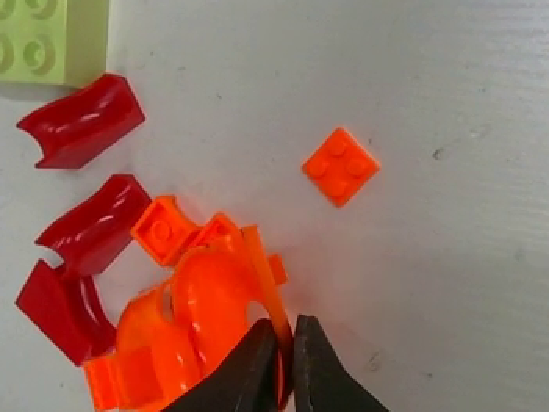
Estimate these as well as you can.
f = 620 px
Query: Choose which is longer in real life, the small red lego at 340,166 or the pale green brick at 41,22.
Result: the pale green brick
Query: The small red lego at 340,166 is fixed in place; which horizontal direction should the glossy red curved plastic brick at 82,124 be shifted to reach it?
Result: right
Query: Taking the pale green brick at 41,22 as reference, does the small red lego at 340,166 lie to the right or left of it in the picture?
Result: right
Query: in the photo, does the pale green brick at 41,22 have to go down or up to get to the small red lego at 340,166?
Result: down
